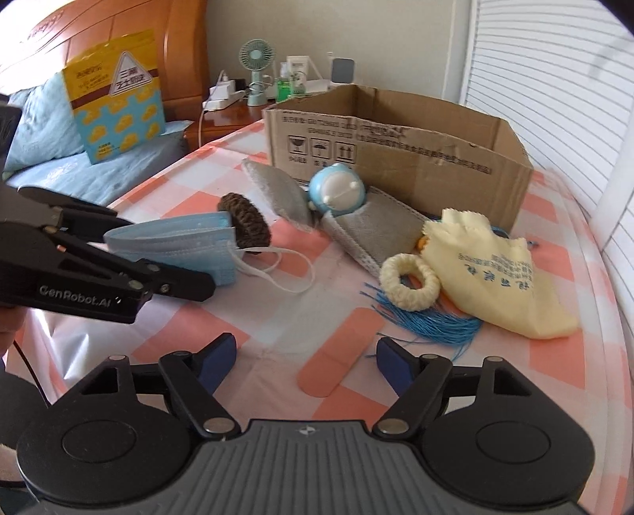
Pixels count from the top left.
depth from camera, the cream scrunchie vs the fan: closer
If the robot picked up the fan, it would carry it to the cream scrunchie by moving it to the right in the frame.
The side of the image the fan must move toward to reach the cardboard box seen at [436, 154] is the right.
